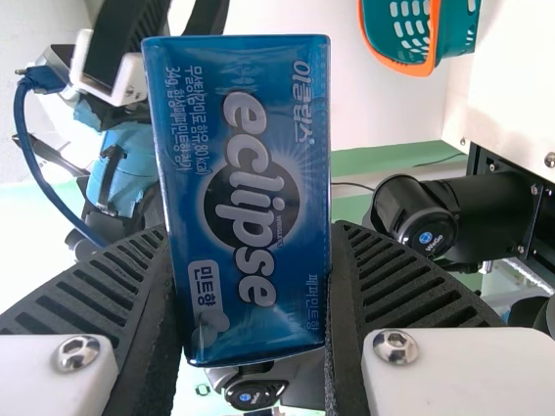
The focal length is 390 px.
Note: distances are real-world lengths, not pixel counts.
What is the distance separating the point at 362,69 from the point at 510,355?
0.753 m

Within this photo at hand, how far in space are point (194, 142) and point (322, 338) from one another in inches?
2.16

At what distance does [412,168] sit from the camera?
3.348 ft

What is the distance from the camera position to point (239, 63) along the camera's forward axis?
0.075 metres

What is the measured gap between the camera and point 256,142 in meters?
0.080

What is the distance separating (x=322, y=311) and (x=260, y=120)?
4.7 centimetres

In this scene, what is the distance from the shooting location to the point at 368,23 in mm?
645

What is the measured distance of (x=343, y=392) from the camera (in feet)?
0.197

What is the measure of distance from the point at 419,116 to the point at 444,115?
0.055 metres

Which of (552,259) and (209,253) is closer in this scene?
(209,253)

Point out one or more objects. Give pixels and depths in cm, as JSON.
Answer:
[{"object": "box", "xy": [252, 192], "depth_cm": 8.3}]

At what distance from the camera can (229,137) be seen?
7.9 cm

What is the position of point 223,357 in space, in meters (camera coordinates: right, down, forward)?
(-0.013, 0.035, 0.091)

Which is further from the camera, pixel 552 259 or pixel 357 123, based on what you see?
pixel 357 123

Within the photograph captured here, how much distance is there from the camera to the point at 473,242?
415mm

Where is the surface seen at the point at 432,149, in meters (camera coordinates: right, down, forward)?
(0.402, -0.153, 0.986)

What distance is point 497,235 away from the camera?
1.358 feet

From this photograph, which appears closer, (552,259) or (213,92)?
(213,92)
